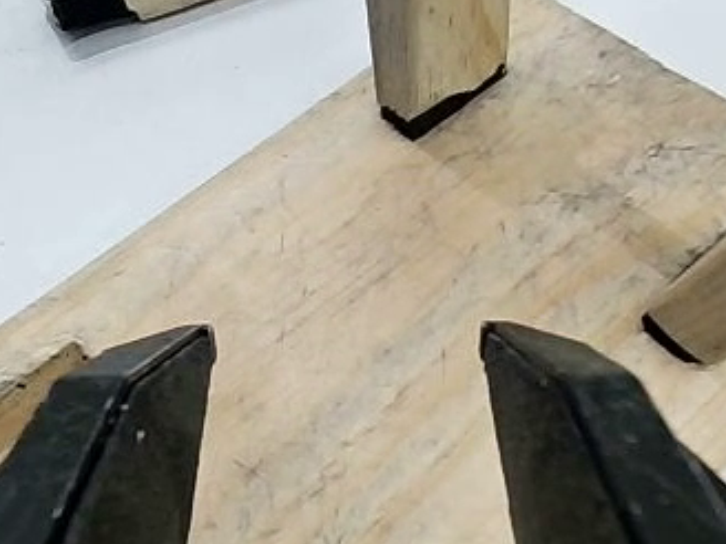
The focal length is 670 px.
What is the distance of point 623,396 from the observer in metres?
0.070

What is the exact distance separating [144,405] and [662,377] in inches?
4.63

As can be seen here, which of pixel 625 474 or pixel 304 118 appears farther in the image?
pixel 304 118

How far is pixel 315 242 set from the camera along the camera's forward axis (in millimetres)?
174

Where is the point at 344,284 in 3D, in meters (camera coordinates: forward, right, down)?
(0.165, -0.005, 0.003)

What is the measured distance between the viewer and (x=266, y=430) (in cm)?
14.4

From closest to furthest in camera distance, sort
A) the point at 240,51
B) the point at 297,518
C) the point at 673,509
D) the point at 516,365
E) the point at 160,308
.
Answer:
the point at 673,509, the point at 516,365, the point at 297,518, the point at 160,308, the point at 240,51

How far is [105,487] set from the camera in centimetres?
6.3

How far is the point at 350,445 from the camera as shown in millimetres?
140

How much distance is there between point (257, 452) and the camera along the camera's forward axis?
14.1 centimetres

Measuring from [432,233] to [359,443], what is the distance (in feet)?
0.192

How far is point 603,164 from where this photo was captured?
17.4 centimetres

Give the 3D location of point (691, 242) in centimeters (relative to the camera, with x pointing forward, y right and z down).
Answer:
(15.9, 7.7, -0.7)

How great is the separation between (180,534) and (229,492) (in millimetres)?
54

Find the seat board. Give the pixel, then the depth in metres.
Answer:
(384, 264), 0.168 metres

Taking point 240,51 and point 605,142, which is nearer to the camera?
point 605,142

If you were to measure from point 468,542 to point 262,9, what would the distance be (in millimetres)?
210

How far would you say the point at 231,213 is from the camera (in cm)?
18.2
